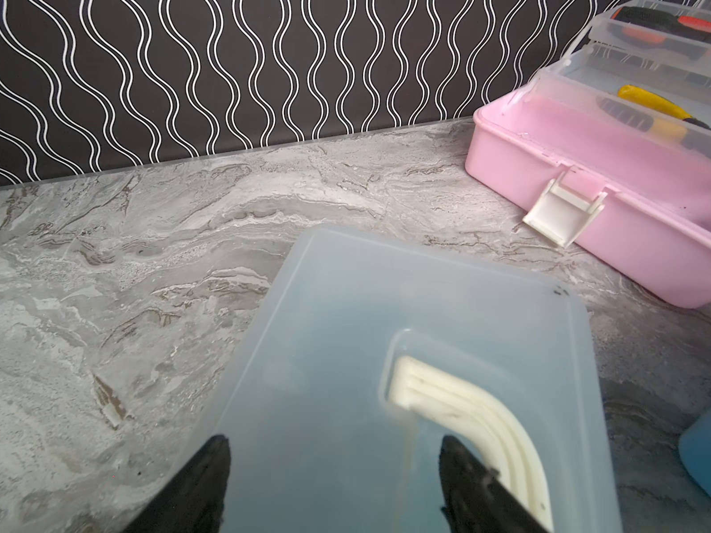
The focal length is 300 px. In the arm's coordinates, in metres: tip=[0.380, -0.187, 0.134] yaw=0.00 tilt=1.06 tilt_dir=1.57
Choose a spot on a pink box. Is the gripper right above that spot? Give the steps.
Pink box: at (611, 191)
Spot straight below the gripper: (335, 444)
Offset right in the picture ≈ 0.248 m
Offset up in the picture ≈ 0.180 m
Picture right, in the arm's axes = (cos(yaw), sin(yaw)) = (cos(0.00), sin(0.00)) = (1.000, 0.000)
Picture up, in the arm's axes = (-sin(yaw), cos(yaw)) = (0.000, 1.000)
Move = offset right × picture right + offset up × picture up = 0.248 × (1.000, 0.000) + 0.180 × (0.000, 1.000) = (0.248, 0.180) m
New position = tip + move = (0.380, -0.187) + (0.248, 0.180) = (0.628, -0.007) m
Distance to move = √(0.248² + 0.180²) = 0.306 m
Lined up (within 0.02 m)? 0.306 ≥ 0.02, so no
